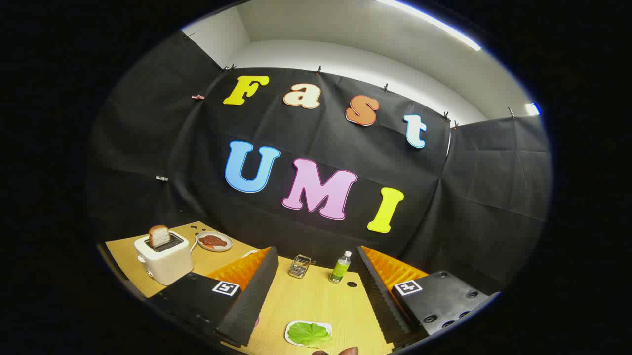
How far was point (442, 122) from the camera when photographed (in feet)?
2.723

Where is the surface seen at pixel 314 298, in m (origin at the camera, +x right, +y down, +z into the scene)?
(-0.025, 0.518, 0.480)

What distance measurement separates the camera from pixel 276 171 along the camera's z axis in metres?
0.836

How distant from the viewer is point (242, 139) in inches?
33.06

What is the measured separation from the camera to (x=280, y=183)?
2.741ft

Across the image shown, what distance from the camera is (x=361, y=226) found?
83.7 centimetres

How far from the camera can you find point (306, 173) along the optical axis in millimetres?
833

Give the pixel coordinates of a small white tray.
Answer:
(293, 329)

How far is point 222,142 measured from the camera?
839mm

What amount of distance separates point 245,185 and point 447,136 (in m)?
1.363

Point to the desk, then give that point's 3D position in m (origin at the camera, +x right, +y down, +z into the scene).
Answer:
[306,296], at (-0.056, 0.508, 0.487)

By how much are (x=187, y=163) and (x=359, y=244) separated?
4.160 feet

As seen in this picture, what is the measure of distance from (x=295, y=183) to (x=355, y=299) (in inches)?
28.03

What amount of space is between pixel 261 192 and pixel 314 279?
0.584 metres

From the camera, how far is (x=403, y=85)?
2.779 feet

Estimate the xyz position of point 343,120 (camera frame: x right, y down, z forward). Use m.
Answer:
(0.126, -0.408, 0.832)
